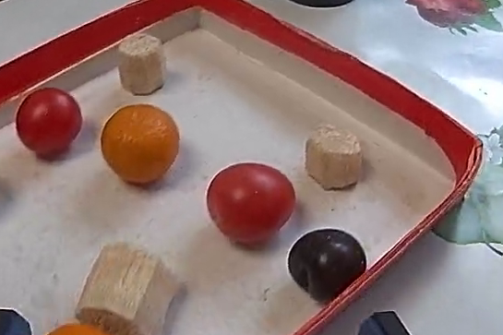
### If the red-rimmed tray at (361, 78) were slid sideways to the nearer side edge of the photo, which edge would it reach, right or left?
Right.

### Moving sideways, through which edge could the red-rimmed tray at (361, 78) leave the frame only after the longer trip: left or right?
Left.

